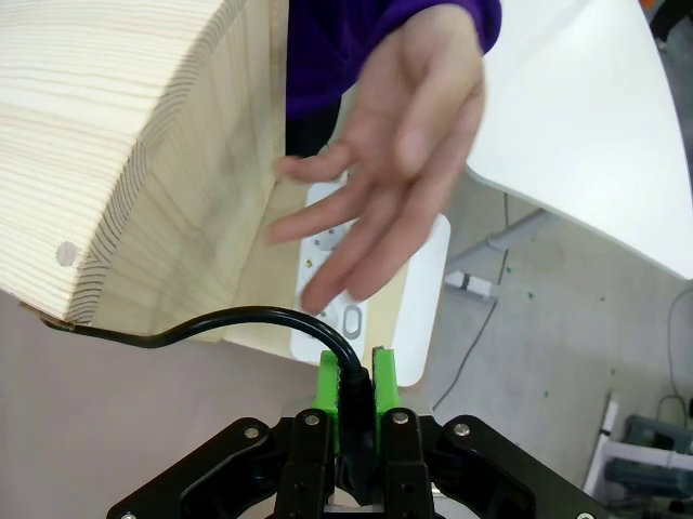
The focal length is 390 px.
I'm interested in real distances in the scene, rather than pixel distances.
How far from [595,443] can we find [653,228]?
4.249ft

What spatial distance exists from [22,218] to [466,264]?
3.980 feet

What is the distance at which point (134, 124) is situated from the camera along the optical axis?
0.113 meters

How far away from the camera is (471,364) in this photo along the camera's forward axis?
138.2 cm

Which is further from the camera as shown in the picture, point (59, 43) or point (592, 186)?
point (592, 186)

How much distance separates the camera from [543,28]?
0.646 meters

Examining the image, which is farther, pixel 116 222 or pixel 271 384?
pixel 271 384

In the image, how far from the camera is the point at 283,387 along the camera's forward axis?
1.390 ft

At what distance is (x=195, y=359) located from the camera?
0.415 m

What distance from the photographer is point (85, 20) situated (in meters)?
0.117

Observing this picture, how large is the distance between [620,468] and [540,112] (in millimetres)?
1627

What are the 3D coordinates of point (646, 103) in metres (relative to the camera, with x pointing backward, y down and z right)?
(-0.664, -0.386, 0.701)

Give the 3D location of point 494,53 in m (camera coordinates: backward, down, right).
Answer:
(-0.598, -0.386, 0.264)

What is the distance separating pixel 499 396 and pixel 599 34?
126.1cm

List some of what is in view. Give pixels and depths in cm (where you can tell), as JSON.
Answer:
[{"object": "cable", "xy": [218, 322]}, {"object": "power strip", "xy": [352, 320], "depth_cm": 36.3}]

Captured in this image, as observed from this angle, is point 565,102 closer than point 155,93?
No

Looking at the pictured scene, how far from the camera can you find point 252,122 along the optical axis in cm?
24.3

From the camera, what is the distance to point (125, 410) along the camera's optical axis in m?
0.389
